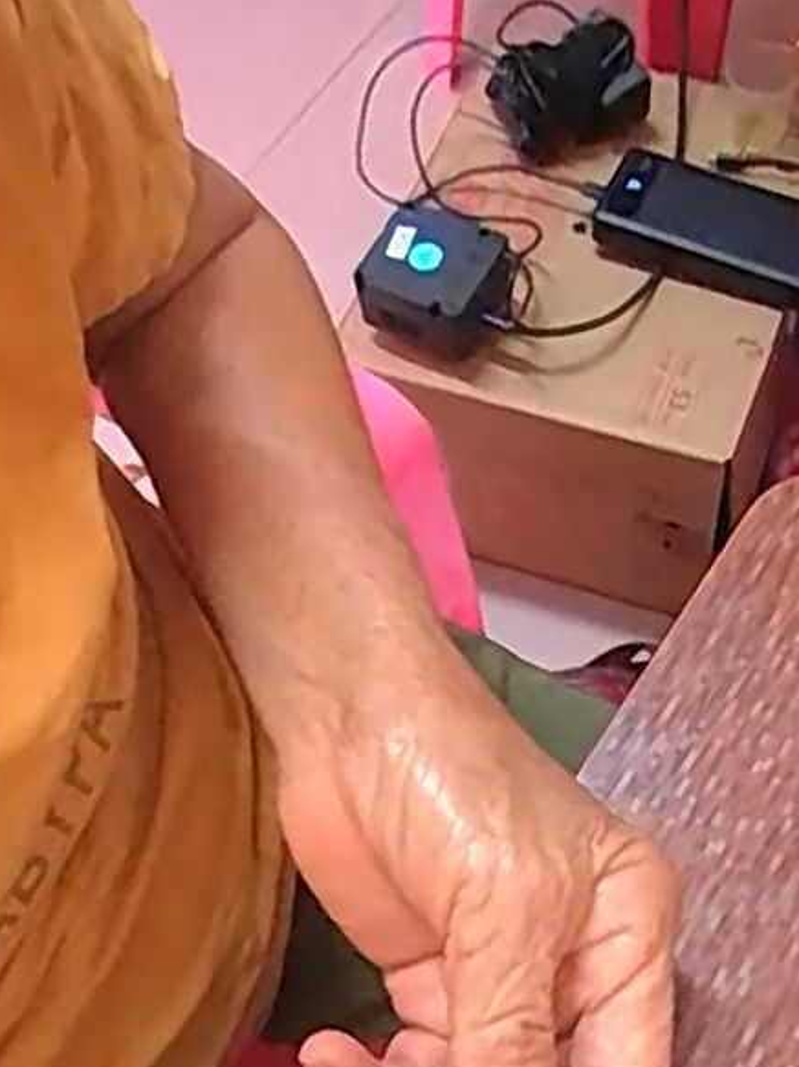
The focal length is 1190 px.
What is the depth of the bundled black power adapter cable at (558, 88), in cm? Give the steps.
Opposite edges: (498, 122), (644, 66)
Physical size ≈ 10.7 cm
Size in the image = √((644 − 498)² + (122 − 66)²) = 156 px
Distance = focal length × physical size ÷ size in the image = 1190 × 10.7 ÷ 156 = 81.6 cm
